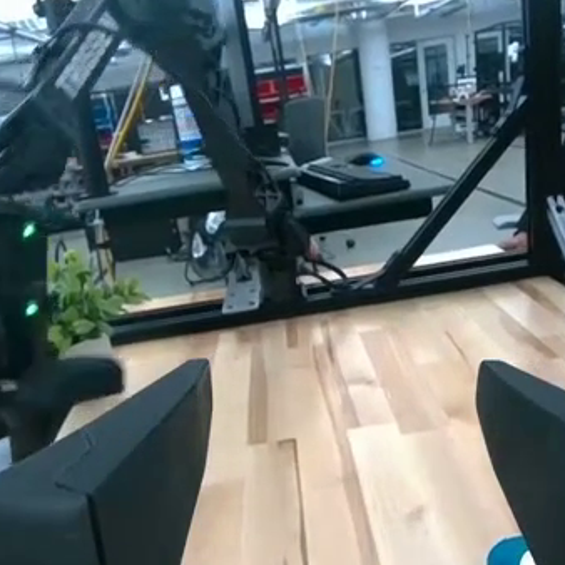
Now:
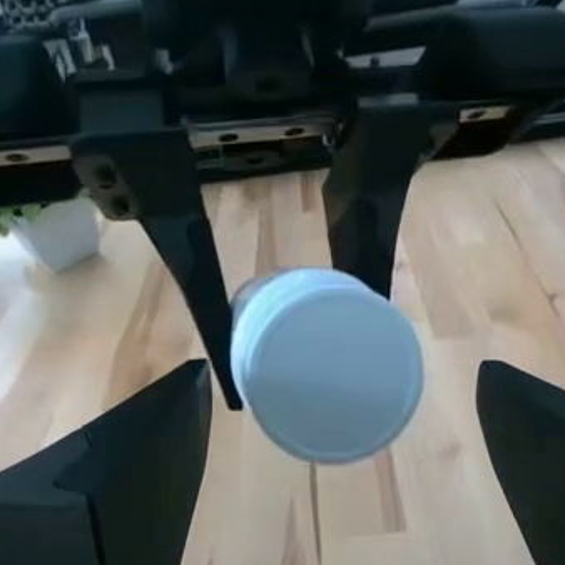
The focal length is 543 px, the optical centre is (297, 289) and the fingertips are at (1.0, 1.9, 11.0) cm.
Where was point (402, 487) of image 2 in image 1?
[377, 541]
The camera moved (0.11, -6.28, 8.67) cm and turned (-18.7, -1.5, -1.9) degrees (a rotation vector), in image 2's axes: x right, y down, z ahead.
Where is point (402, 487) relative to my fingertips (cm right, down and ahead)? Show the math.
Match in image 1: (377, 541)
Lens distortion: small
With the camera's turn undone = (377, 541) rotated by (18.7, 1.5, 1.9) degrees = (379, 351)
Parallax in y = 351 - 487 = -136 px
Pixels from centre = 351 - 289 = 62 px
Depth = (focal length * move down - pixels from centre * move ahead) / parallax = (543 * (-6.28) - 62 * 8.67) / (-136) = (-3410.04 - 537.54) / (-136) = -3947.58 / (-136) = 29.0 cm
Right of the camera = (x - centre x) * depth / focal length = (402 - 297) * 29.0 / 543 = 5.6 cm
Down from the camera = (y - centre y) * depth / focal length = (487 - 289) * 29.0 / 543 = 10.6 cm
Offset = (right, down, depth) - fingertips = (5.6, 10.6, 29.0) - (1.0, 1.9, 11.0) = (4.6, 8.7, 18.0) cm
Would closing now pinch that exact spot? no
